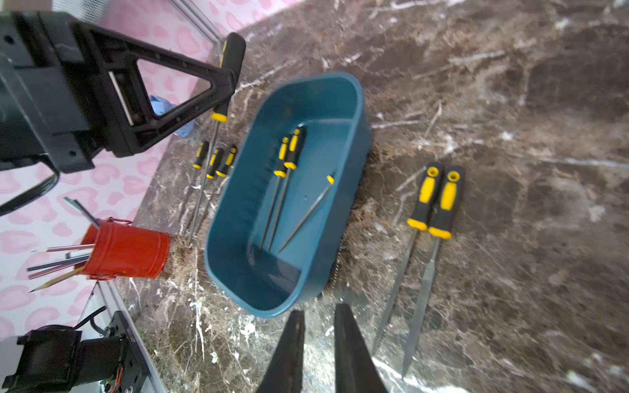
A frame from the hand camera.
I need to line up with the teal storage box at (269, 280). How far sideways? Report lengths in cm. Just the number. Count right as positive.

-6.0

The teal storage box: still ahead of the fingertips after they advance 20 centimetres in the direction they face?

Nope.

